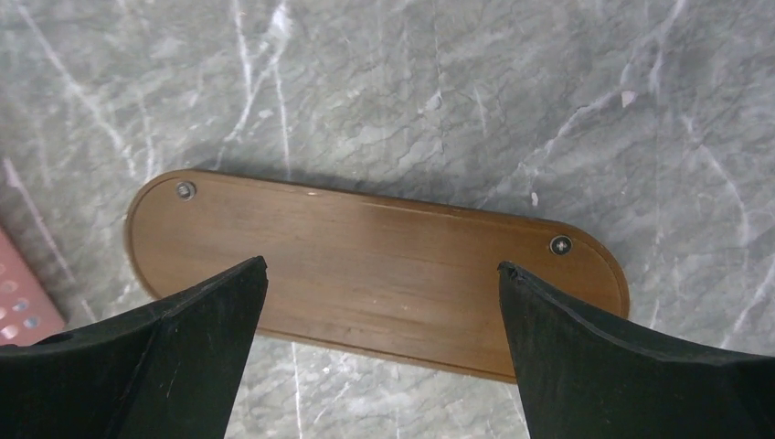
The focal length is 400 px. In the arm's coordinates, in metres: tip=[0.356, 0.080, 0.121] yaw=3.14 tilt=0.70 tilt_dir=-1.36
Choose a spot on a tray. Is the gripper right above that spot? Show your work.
Tray: pixel (366, 230)
Where the gripper would land: (410, 224)
Error right in the image ≈ -0.026 m
Error up in the image ≈ -0.004 m
Image right, in the arm's axes = (cos(yaw), sin(yaw)) = (cos(3.14), sin(3.14)) = (-1.000, 0.002)
Image up, in the arm's axes = (-sin(yaw), cos(yaw)) = (-0.002, -1.000)
Move = error right × image right + error up × image up = -0.026 × (-1.000, 0.002) + (-0.004) × (-0.002, -1.000) = (0.026, 0.004) m
New position = tip + move = (0.356, 0.080) + (0.026, 0.004) = (0.382, 0.084) m
Distance to move = √(0.026² + 0.004²) = 0.026 m
Lined up (within 0.02 m)? 0.026 ≥ 0.02, so no
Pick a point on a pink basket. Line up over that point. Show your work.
Pink basket: pixel (22, 303)
Where the gripper would land: (410, 224)
Error right in the image ≈ -0.280 m
Error up in the image ≈ -0.067 m
Image right, in the arm's axes = (cos(yaw), sin(yaw)) = (cos(3.14), sin(3.14)) = (-1.000, 0.002)
Image up, in the arm's axes = (-sin(yaw), cos(yaw)) = (-0.002, -1.000)
Move = error right × image right + error up × image up = -0.280 × (-1.000, 0.002) + (-0.067) × (-0.002, -1.000) = (0.280, 0.066) m
New position = tip + move = (0.356, 0.080) + (0.280, 0.066) = (0.636, 0.146) m
Distance to move = √(0.280² + 0.066²) = 0.288 m
Lined up before the move (within 0.02 m)? 0.288 ≥ 0.02, so no
